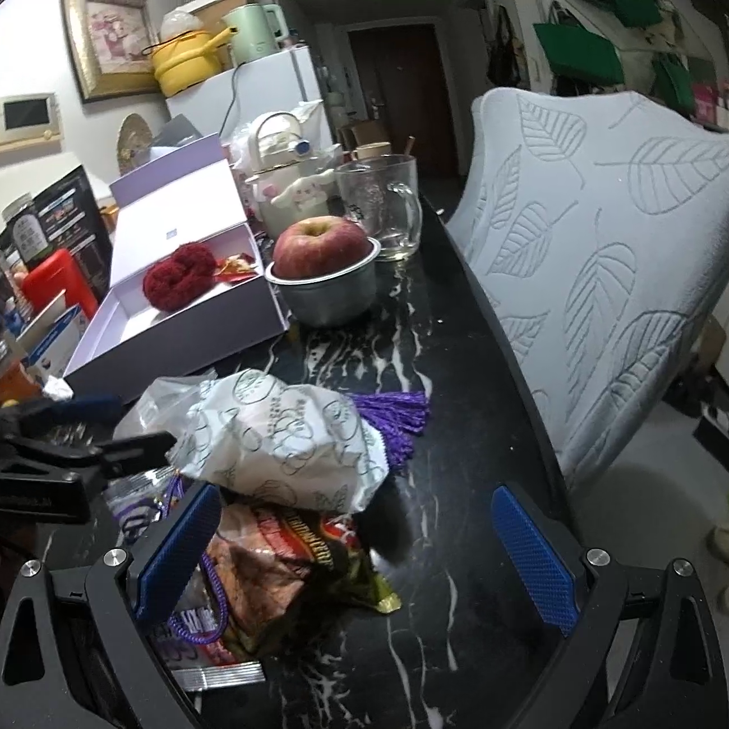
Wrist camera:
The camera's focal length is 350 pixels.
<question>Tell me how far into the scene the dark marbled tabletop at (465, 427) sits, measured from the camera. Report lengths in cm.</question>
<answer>Approximately 19.3 centimetres.</answer>
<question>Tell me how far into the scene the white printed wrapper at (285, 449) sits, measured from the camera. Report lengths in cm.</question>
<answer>Approximately 12.8 centimetres.</answer>
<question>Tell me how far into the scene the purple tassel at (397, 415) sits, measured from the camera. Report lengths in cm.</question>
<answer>Approximately 20.7 centimetres.</answer>
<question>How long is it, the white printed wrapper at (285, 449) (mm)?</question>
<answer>Approximately 88 millimetres.</answer>
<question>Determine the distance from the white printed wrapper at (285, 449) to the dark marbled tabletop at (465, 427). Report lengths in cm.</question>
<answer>Approximately 11.1 centimetres.</answer>
